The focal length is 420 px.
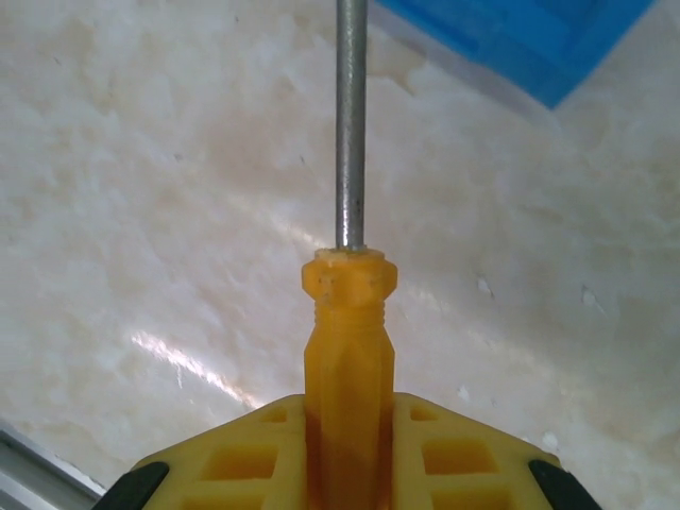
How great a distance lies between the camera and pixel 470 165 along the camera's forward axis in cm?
21.5

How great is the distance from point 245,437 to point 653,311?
0.707 ft

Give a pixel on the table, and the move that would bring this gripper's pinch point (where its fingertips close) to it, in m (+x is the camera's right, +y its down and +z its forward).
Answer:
(159, 211), offset (-0.100, -0.062, 0.136)

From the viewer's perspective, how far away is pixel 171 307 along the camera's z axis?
0.227 m

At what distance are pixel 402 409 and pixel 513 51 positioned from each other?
0.515 ft

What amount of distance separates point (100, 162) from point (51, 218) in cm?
4.3

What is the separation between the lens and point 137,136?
233 millimetres

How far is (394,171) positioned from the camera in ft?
0.716

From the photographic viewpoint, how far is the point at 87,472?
0.747 ft

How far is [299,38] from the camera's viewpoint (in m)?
0.226

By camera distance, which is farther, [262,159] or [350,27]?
[262,159]

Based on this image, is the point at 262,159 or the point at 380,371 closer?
the point at 380,371

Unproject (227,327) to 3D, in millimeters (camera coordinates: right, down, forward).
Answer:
(-60, 36, 223)

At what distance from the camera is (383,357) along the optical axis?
0.252 ft

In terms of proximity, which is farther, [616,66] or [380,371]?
[616,66]

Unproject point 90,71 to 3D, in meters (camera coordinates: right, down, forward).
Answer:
(-0.143, -0.108, 0.237)

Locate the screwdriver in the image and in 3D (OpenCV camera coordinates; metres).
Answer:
[349,340], at (0.002, 0.014, 0.073)

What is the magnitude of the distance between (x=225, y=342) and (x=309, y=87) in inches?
5.67

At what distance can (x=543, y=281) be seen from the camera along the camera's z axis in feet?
0.685
